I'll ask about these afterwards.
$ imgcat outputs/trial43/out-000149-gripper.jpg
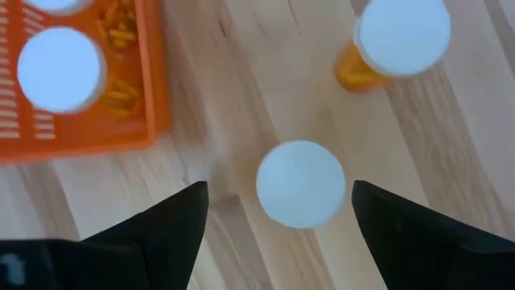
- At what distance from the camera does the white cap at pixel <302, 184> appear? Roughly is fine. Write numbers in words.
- thirteen centimetres
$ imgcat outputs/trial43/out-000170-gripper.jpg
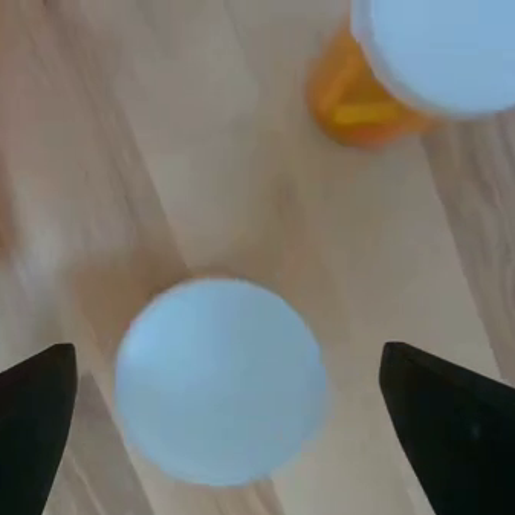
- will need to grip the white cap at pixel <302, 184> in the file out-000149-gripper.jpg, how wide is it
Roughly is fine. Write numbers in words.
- four centimetres
